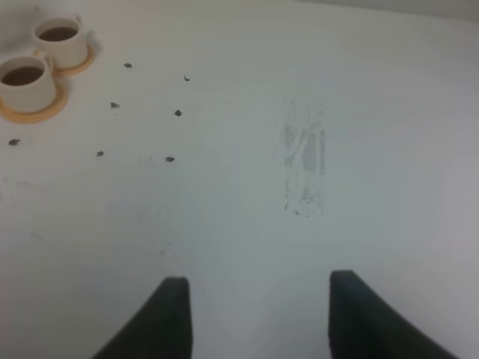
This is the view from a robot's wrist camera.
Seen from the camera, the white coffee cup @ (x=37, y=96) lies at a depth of 47 cm.
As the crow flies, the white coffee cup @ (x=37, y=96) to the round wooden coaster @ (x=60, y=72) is 7 cm.
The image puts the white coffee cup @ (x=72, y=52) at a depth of 52 cm.
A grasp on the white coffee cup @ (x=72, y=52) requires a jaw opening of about 5 cm.
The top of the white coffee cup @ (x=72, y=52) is 4 cm above the table.
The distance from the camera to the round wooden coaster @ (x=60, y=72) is 52 cm.
